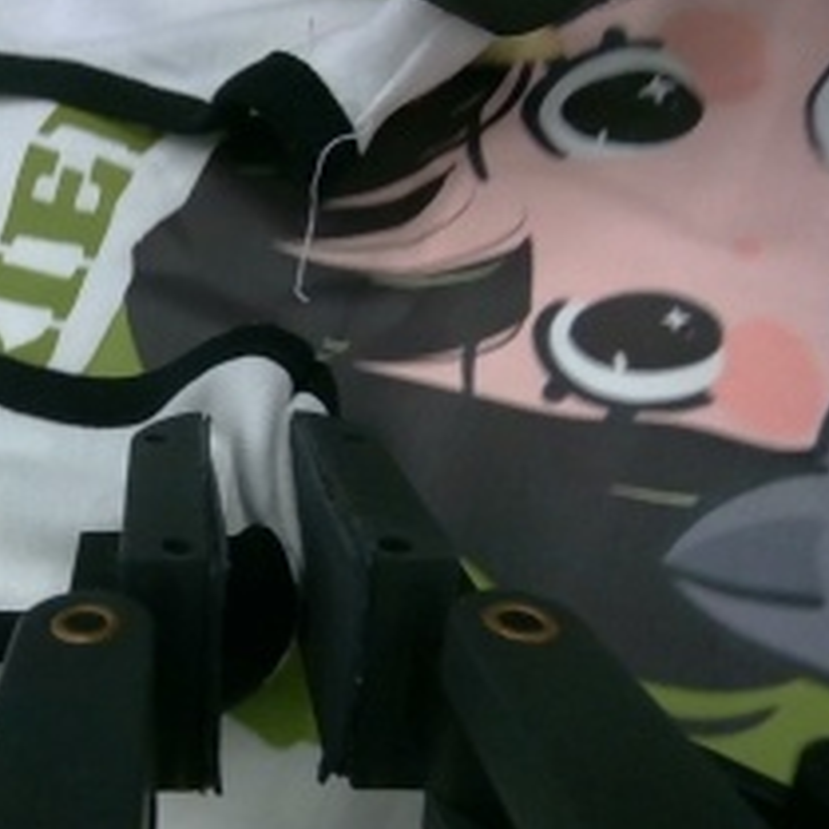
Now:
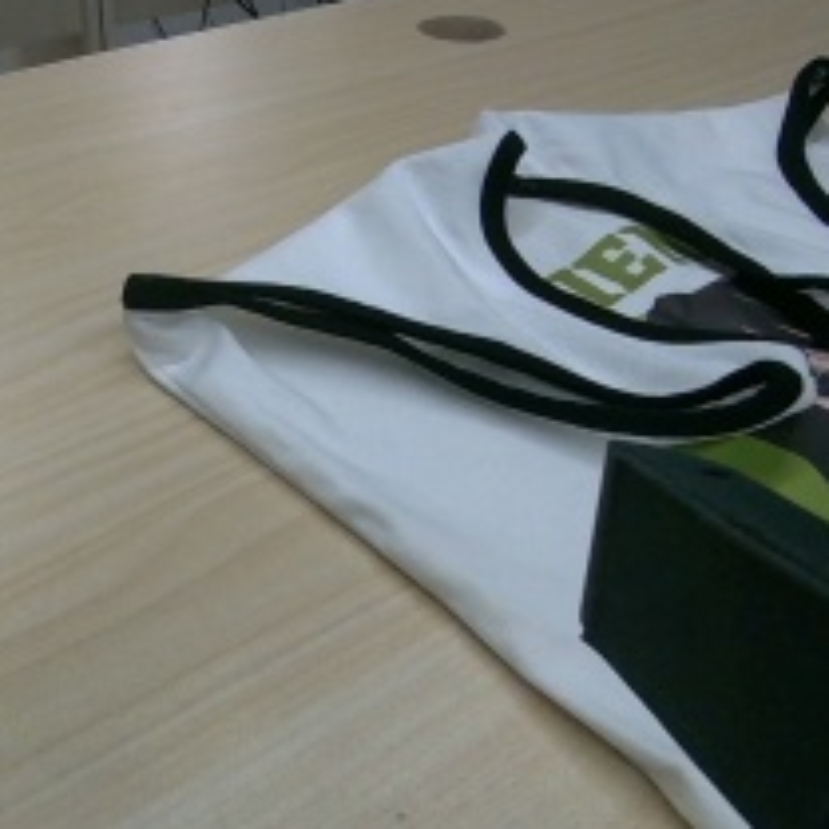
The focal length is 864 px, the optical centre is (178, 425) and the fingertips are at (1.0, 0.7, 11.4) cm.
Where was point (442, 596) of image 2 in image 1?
out of view
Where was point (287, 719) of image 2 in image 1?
out of view
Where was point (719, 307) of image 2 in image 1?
[230, 213]
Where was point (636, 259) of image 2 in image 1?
[83, 178]
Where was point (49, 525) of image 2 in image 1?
out of view
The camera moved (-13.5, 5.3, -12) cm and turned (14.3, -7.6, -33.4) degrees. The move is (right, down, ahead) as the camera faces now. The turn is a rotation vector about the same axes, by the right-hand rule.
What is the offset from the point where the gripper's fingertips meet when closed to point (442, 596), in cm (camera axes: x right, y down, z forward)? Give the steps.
In image 1: out of view, so can't triangulate
Depth ≈ 19.3 cm
Right of the camera = (x − centre x) × depth ÷ focal length = (442 − 178) × 19.3 ÷ 864 = 5.9 cm
Down from the camera = (y − centre y) × depth ÷ focal length = (596 − 425) × 19.3 ÷ 864 = 3.8 cm
Offset = (right, down, depth) − fingertips = (5.9, 3.8, 19.3) − (1.0, 0.7, 11.4) = (4.9, 3.1, 7.9) cm
Between the fingers? no
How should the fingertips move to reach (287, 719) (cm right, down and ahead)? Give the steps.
In image 1: out of view, so can't triangulate
Depth ≈ 17.3 cm
Right of the camera = (x − centre x) × depth ÷ focal length = (287 − 178) × 17.3 ÷ 864 = 2.2 cm
Down from the camera = (y − centre y) × depth ÷ focal length = (719 − 425) × 17.3 ÷ 864 = 5.9 cm
Offset = (right, down, depth) − fingertips = (2.2, 5.9, 17.3) − (1.0, 0.7, 11.4) = (1.2, 5.2, 5.9) cm
Between the fingers? no
